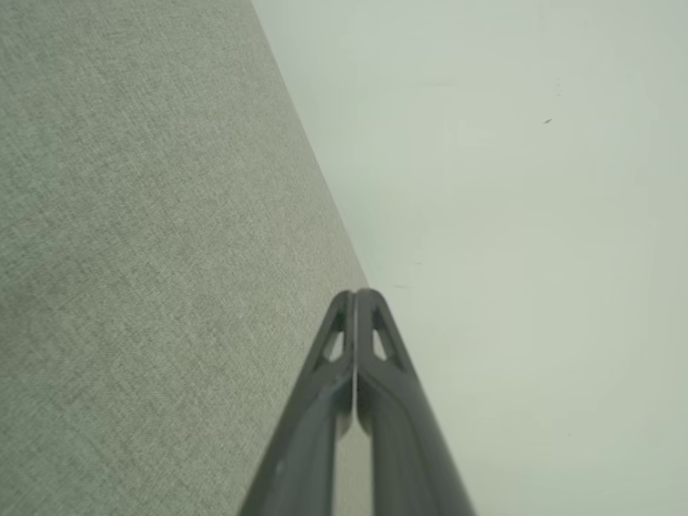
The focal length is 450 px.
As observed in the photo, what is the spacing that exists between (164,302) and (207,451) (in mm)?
74

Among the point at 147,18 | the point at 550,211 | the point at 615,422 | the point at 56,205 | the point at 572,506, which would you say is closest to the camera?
the point at 56,205

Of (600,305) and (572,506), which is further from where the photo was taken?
(572,506)

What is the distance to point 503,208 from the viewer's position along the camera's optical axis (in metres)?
0.606

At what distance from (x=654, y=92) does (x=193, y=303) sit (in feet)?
1.905

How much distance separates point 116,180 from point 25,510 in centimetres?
13.4

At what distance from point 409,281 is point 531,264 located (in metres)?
0.176

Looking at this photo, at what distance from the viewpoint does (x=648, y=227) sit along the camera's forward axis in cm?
58.8

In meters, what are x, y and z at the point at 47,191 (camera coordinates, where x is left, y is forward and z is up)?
(0.111, 0.168, 0.025)

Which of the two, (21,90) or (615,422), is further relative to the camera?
(615,422)

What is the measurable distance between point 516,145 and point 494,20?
0.147m

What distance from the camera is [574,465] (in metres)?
0.784

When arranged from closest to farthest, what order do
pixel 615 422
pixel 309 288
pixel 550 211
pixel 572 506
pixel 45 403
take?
pixel 45 403 < pixel 309 288 < pixel 550 211 < pixel 615 422 < pixel 572 506

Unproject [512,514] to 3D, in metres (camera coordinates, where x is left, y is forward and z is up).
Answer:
(-0.355, 0.864, -0.535)

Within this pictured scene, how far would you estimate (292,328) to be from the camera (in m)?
0.312

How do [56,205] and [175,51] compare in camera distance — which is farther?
[175,51]

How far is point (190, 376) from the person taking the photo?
20.7 cm

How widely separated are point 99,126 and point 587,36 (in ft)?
1.752

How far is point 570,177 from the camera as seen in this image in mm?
577

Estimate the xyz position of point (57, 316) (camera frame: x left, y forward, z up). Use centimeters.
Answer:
(10.3, 15.7, -2.1)

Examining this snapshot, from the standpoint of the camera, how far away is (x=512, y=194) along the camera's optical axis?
59.6cm

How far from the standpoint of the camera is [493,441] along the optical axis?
787 mm

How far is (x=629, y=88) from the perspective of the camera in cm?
52.5
